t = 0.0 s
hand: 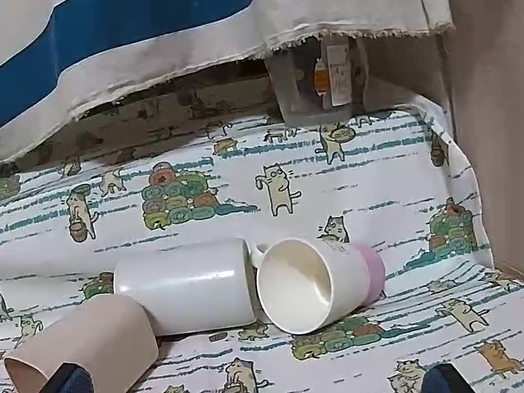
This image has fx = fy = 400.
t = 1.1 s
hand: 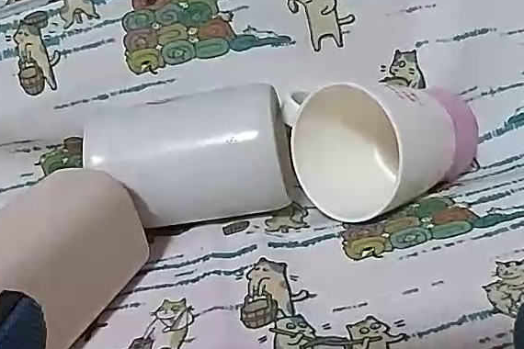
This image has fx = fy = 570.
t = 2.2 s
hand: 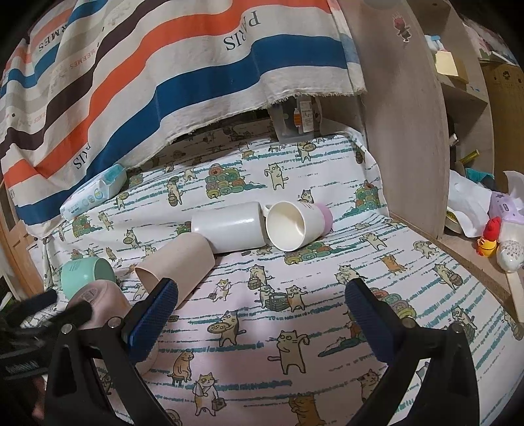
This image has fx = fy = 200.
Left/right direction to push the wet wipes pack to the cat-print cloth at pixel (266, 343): right.
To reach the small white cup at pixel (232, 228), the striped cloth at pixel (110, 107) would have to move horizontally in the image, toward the right.
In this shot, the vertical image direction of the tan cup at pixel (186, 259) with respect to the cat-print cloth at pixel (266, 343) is up.
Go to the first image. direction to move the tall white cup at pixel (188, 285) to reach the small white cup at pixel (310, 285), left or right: right
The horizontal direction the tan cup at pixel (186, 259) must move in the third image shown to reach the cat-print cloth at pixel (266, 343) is right.
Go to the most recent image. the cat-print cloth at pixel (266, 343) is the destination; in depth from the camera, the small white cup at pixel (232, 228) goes closer
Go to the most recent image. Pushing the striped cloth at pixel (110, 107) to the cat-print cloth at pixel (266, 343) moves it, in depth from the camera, closer
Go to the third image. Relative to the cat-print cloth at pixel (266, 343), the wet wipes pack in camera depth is farther.
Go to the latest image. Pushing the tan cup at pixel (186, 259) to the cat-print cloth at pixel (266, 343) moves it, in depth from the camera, closer
